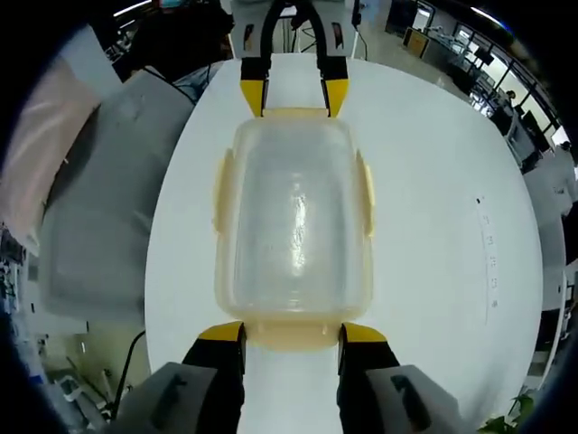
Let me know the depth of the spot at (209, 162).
25.7cm

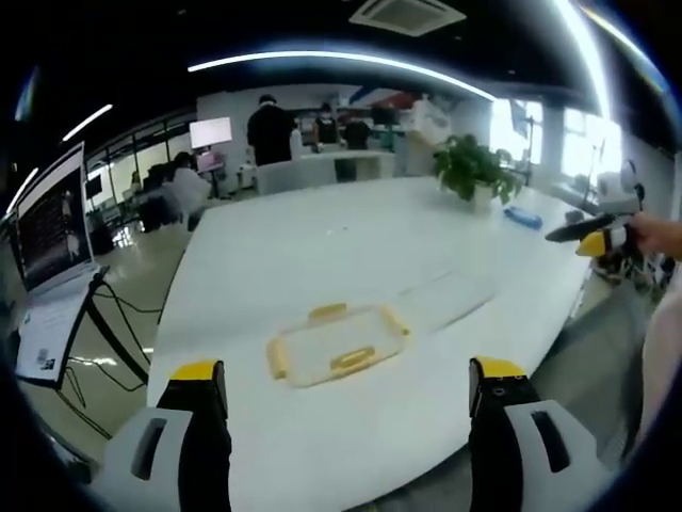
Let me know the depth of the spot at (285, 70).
312.5cm

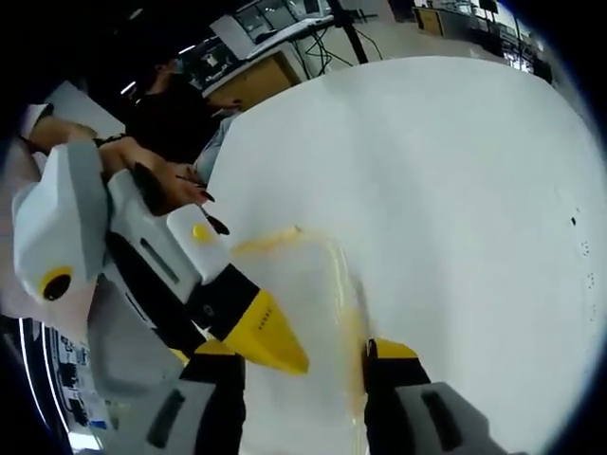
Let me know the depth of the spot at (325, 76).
35.8cm

